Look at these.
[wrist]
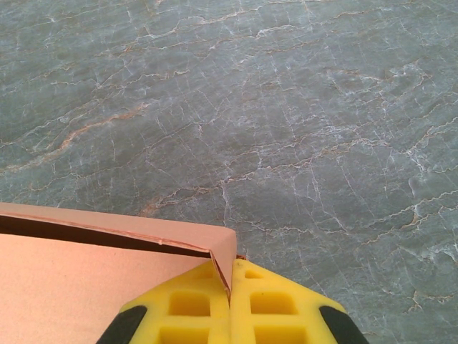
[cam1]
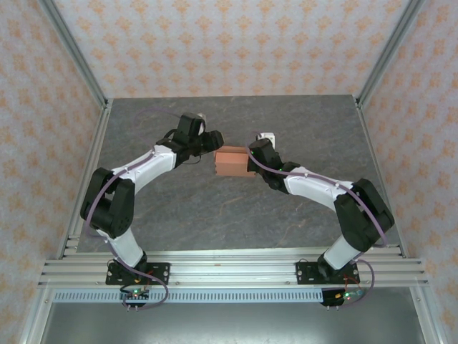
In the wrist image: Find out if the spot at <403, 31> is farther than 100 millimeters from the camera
yes
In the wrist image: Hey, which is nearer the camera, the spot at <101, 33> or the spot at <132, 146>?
spot at <132, 146>
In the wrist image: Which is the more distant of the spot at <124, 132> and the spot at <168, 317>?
spot at <124, 132>
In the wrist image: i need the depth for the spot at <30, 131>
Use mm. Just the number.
272
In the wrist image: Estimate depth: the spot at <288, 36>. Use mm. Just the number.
280
